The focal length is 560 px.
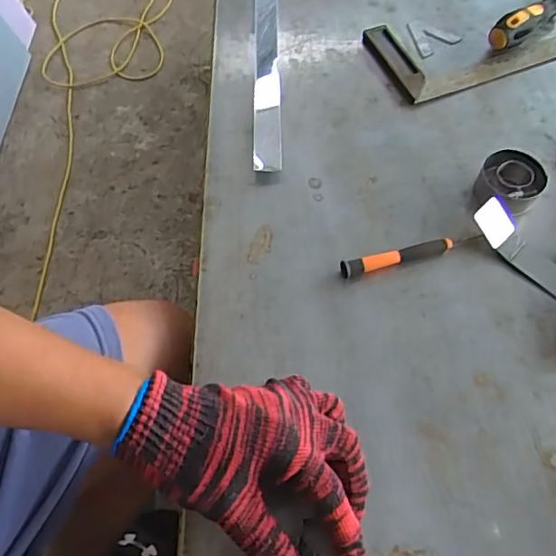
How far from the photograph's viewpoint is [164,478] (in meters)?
0.338

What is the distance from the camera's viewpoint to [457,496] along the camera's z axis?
0.388m

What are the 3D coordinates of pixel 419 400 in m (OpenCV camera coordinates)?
(0.106, 0.091, 0.422)

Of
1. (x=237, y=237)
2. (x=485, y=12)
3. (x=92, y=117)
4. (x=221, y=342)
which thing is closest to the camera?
(x=221, y=342)

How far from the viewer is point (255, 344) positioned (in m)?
0.443

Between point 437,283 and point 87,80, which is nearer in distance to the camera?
point 437,283

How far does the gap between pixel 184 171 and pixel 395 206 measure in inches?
42.40

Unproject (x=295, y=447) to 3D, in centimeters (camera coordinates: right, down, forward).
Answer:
(1.0, 10.0, 33.9)

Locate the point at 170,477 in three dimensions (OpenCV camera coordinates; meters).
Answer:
(-0.063, 0.117, 0.337)

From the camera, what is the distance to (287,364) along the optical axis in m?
0.433

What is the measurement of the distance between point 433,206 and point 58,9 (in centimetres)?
178.2

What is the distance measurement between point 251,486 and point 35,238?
1.230 m

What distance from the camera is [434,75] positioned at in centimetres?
57.9

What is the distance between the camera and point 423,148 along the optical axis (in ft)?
1.754

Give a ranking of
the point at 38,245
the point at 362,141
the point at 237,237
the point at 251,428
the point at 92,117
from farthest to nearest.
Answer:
the point at 92,117, the point at 38,245, the point at 362,141, the point at 237,237, the point at 251,428

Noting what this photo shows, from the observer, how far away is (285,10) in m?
0.624

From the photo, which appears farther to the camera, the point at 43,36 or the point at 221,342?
the point at 43,36

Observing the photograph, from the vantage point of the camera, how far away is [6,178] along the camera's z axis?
1.487 metres

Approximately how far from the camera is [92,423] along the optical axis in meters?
0.329

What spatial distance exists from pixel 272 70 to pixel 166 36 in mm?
1342

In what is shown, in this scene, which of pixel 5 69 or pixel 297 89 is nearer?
pixel 297 89

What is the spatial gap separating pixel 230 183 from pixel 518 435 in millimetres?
317

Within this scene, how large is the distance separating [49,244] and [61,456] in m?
1.073
